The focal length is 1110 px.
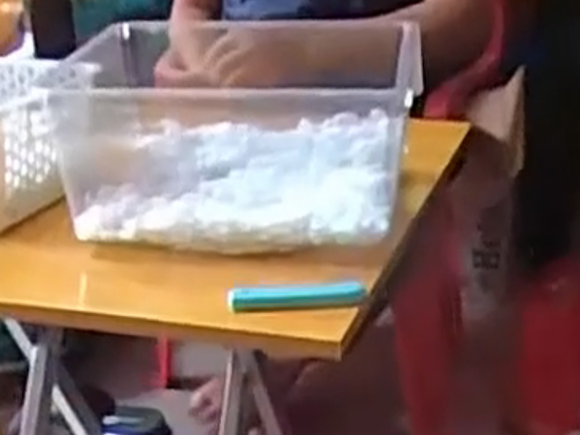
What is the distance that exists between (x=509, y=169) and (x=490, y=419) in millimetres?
435

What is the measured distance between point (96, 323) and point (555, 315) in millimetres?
879

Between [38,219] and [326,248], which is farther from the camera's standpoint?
[38,219]

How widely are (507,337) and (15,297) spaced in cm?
88.1

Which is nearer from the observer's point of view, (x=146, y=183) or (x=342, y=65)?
(x=146, y=183)

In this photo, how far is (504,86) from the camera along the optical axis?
6.531 ft

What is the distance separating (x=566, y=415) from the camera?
1.61 metres

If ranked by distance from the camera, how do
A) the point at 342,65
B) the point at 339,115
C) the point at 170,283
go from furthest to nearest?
the point at 342,65
the point at 339,115
the point at 170,283

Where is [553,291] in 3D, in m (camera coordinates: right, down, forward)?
(0.357, 0.101, 1.504)

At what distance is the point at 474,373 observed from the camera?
156.5cm

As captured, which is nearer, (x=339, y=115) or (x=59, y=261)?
(x=59, y=261)

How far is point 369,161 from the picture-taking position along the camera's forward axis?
41.82 inches

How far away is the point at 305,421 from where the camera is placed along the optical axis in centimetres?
161.5

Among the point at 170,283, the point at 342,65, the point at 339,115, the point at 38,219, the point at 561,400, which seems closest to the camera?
the point at 170,283

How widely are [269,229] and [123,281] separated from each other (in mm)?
123

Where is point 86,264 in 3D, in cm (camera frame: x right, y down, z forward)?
(-16.5, 3.8, 89.0)

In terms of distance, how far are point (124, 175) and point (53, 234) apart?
12.4 centimetres

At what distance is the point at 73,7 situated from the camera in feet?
6.68

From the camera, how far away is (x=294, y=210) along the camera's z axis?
932 millimetres

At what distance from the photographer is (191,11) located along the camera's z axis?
5.259ft

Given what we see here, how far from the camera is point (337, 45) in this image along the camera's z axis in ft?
3.85

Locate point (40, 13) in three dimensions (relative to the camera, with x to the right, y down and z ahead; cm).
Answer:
(-46.6, -38.0, 207.6)

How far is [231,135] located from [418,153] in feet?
0.70
